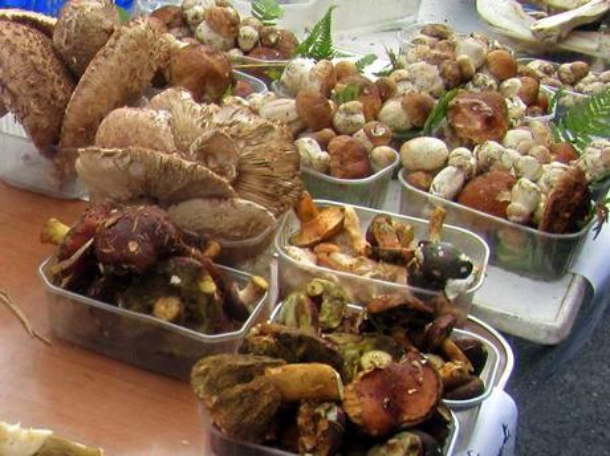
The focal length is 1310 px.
How far should the jaws open to grab the leafy garnish at 320,40?

2.4 inches

How big is the brown mushroom cap at 147,175 along its longest side?

5.5 inches

What's the z-distance of the brown mushroom cap at 147,175 from the camera?

44.6 inches

teleop here, will the bolete mushroom at 316,222 fit between the pads at 1 inch open? Reply YES or NO.

NO

The plastic container rim at 150,317, length end to end?

6.6 inches

